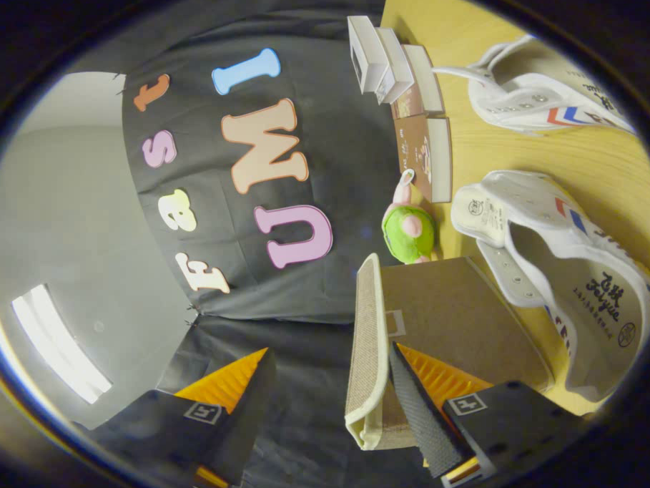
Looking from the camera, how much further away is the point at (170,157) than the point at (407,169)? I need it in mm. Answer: Roughly 387 mm
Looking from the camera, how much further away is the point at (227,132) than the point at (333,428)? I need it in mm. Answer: Roughly 205 mm
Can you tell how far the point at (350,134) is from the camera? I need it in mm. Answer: Roughly 733 mm
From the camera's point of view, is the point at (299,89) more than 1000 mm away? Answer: Nope
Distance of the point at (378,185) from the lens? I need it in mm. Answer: Roughly 816 mm
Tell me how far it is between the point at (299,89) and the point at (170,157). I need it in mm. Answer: Roughly 687 mm
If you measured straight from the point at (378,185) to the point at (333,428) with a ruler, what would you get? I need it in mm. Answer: Roughly 1035 mm
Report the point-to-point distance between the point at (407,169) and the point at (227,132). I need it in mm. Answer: Roughly 727 mm
